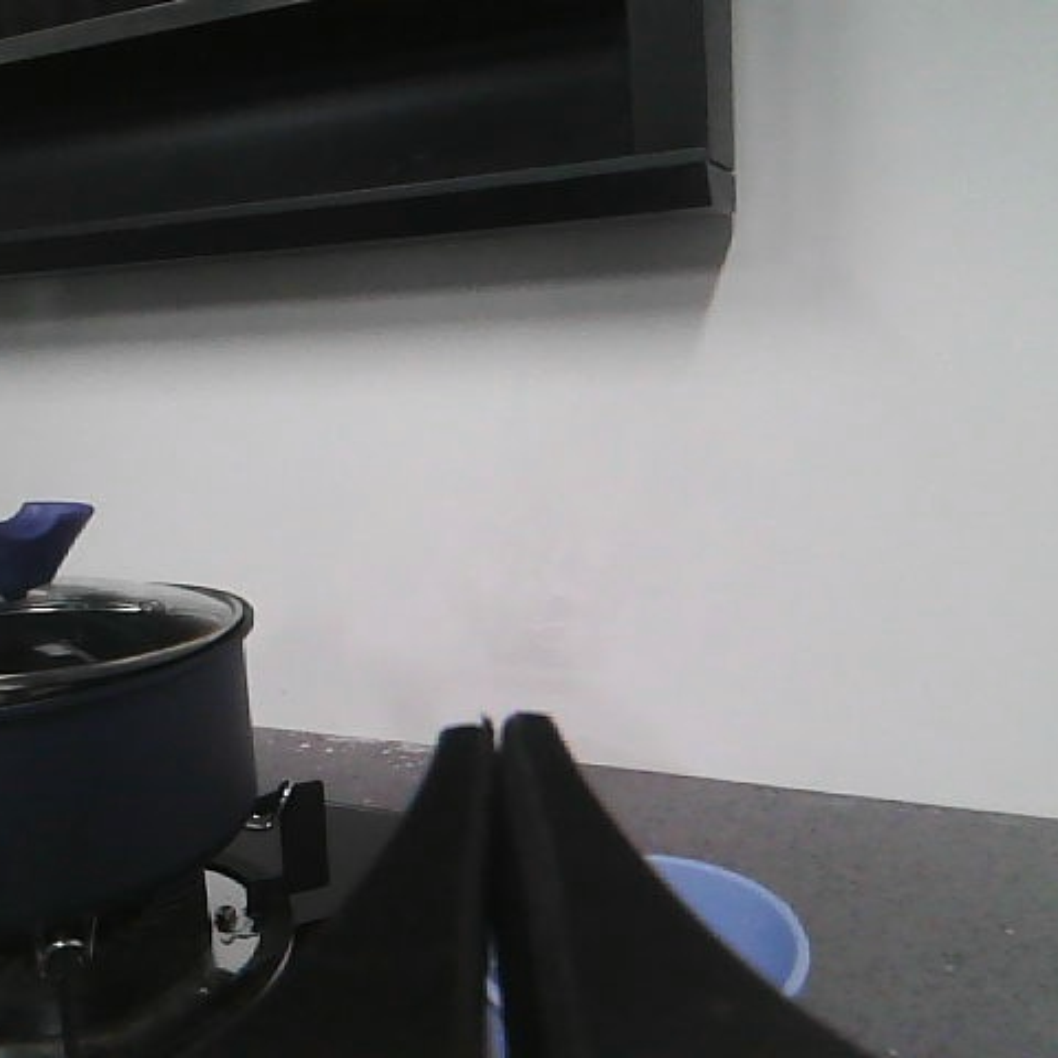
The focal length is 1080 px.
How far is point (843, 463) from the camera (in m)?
0.542
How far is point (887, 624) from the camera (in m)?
0.547
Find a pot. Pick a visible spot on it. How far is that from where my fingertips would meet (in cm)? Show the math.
Where the fingertips would meet: at (508, 798), depth ≈ 11.7 cm
Pot: at (25, 754), depth ≈ 35.2 cm
Ahead = object depth − fingertip depth = 35.2 − 11.7 = 23.5 cm
Right of the fingertips ≈ -15.5 cm
Down from the fingertips ≈ 4.9 cm
Total distance = √(ahead² + right² + down²) = √(23.5² + (-15.5)² + 4.9²) = 28.6 cm
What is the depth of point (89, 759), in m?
0.362
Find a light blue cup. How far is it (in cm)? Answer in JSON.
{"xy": [750, 920], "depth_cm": 27.9}
